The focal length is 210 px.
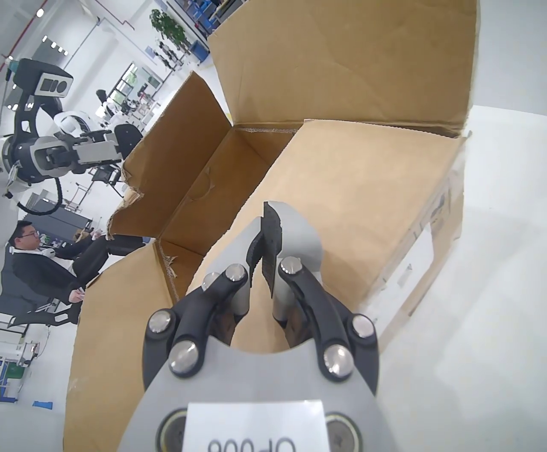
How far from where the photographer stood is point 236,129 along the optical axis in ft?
1.07

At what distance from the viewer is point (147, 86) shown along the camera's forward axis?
16.677ft

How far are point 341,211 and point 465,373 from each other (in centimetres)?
20.0

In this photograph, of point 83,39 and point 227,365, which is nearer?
point 227,365

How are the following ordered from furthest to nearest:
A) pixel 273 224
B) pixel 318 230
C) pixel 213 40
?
pixel 213 40
pixel 318 230
pixel 273 224

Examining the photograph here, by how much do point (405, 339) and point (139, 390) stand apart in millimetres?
252

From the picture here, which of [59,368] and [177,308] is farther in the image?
[59,368]

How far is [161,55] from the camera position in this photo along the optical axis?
496.6 cm

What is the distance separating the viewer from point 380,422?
4.6 centimetres

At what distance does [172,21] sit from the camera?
4277 mm

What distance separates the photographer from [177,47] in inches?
185.33

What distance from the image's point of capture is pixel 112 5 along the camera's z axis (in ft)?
14.16

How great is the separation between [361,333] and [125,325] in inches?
9.59

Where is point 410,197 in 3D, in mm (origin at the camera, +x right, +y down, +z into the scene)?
(80, -12, 112)

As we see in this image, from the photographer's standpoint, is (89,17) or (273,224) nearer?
(273,224)

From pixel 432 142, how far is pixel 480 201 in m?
0.17

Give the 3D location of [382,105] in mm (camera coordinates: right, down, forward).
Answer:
(78, -77, 135)

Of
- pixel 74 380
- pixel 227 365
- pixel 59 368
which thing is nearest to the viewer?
pixel 227 365

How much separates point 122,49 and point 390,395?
295.04 inches

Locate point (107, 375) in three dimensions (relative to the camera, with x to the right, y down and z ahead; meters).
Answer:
(-0.143, 0.140, 0.170)

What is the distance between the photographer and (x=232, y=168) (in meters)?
0.35

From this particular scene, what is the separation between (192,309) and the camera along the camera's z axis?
0.224 feet

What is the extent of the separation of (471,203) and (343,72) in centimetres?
21.1
